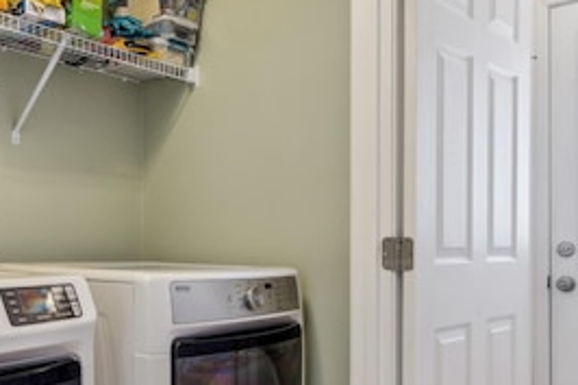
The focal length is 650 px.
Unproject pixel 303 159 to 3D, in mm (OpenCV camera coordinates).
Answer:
(37, -97, 2083)

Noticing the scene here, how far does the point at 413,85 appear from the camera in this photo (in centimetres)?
176

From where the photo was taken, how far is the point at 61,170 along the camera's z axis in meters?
2.22

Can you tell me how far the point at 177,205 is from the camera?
239cm

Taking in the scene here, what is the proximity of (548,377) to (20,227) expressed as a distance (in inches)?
84.1

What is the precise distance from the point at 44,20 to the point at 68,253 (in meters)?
0.80

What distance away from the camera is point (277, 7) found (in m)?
2.20

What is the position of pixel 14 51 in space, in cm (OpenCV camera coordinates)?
(-88, -45, 205)

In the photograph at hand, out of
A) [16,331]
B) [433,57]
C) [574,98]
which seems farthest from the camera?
[574,98]

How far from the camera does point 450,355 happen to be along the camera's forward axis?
182 cm

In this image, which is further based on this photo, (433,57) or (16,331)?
(433,57)

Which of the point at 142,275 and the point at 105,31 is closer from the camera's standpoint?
the point at 142,275

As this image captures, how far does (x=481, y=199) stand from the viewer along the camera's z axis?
198 centimetres

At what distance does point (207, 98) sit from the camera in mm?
2337

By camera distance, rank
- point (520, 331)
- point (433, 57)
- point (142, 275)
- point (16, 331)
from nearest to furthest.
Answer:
1. point (16, 331)
2. point (142, 275)
3. point (433, 57)
4. point (520, 331)

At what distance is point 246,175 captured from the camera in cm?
221

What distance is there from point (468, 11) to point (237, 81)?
29.8 inches

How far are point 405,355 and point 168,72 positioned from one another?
4.05ft

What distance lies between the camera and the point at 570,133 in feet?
9.00

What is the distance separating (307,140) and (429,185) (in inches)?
18.4

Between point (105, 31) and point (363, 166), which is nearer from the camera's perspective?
point (363, 166)

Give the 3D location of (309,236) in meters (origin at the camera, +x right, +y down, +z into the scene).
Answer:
(0.06, 0.14, 2.05)

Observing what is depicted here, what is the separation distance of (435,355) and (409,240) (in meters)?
0.33
